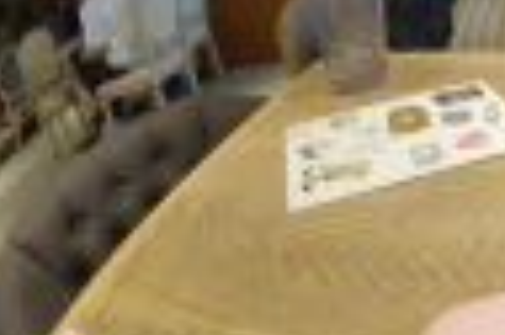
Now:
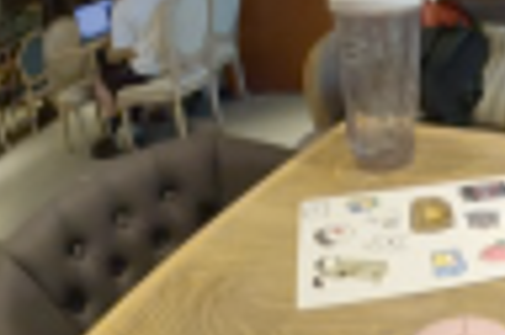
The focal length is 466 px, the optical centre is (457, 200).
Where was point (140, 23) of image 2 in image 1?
[111, 19]
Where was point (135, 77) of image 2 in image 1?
[112, 71]
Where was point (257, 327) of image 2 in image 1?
[253, 233]
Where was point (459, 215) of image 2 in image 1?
[434, 116]
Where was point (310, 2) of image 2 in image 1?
out of view
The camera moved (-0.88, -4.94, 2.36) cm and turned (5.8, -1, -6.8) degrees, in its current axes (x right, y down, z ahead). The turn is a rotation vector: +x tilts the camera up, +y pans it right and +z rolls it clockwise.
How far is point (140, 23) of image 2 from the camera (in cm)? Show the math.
In image 1: (111, 19)
Lens distortion: too large to triangulate
Depth by eye ≈ 203.4 cm
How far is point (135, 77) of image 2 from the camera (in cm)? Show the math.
In image 1: (112, 71)
Lens distortion: too large to triangulate
Depth by eye ≈ 214.0 cm
